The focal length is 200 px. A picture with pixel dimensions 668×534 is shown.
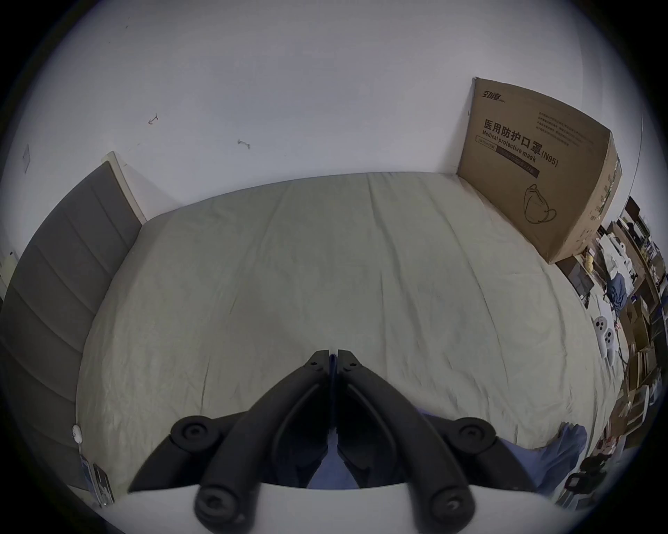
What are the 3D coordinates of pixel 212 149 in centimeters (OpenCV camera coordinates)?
(-44.2, -42.9, 54.4)

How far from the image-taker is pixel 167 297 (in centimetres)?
34.3

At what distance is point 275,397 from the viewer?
6.4cm

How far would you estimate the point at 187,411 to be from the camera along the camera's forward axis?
0.646 ft

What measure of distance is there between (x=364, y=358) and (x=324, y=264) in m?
0.198

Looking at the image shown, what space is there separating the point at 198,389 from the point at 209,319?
0.129 m

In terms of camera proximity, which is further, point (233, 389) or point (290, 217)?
point (290, 217)

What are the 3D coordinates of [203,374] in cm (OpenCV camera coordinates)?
(-21.1, 17.2, 24.2)

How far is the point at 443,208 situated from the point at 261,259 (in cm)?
53.7

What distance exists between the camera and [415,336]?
11.19 inches

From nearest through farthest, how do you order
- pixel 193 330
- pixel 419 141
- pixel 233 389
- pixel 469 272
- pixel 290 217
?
pixel 233 389, pixel 193 330, pixel 469 272, pixel 290 217, pixel 419 141

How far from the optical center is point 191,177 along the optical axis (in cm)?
59.3

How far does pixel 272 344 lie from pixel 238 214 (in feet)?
1.407

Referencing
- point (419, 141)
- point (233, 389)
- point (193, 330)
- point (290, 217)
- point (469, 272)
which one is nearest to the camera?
point (233, 389)

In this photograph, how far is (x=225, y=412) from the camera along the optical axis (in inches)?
8.16

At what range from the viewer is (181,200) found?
25.38 inches

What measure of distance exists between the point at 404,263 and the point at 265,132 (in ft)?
2.024

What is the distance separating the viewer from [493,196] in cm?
59.1

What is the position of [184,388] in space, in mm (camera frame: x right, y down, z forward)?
(-244, 198, 221)

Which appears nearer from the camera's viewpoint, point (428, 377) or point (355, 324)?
point (428, 377)

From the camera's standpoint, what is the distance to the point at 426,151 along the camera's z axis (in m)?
0.680

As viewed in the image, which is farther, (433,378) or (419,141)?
(419,141)

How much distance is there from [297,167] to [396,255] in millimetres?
519
